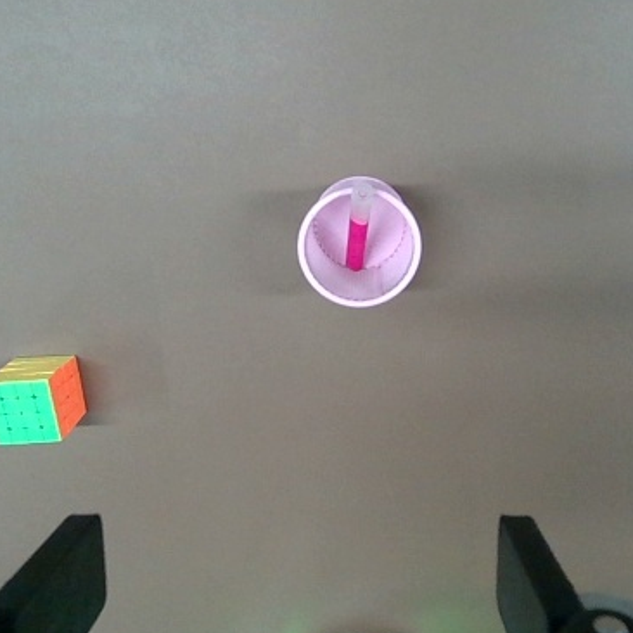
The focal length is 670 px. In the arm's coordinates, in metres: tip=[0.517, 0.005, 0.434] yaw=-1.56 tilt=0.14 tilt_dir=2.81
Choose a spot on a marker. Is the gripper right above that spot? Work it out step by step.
Marker: at (357, 242)
Where the gripper would land: (355, 266)
Gap right in the picture ≈ 0.002 m
Gap up in the picture ≈ 0.024 m
Picture right, in the arm's axes = (cos(yaw), sin(yaw)) = (cos(-1.56), sin(-1.56)) = (0.011, -1.000)
Picture up, in the arm's axes = (-sin(yaw), cos(yaw)) = (1.000, 0.011)
Move = gap right · picture right + gap up · picture up = 0.002 · (0.011, -1.000) + 0.024 · (1.000, 0.011) = (0.024, -0.002) m
New position = tip + move = (0.517, 0.005) + (0.024, -0.002) = (0.541, 0.003) m
Distance to move = √(0.024² + (-0.002)²) = 0.024 m
Lined up (within 0.02 m)? 0.024 ≥ 0.02, so no
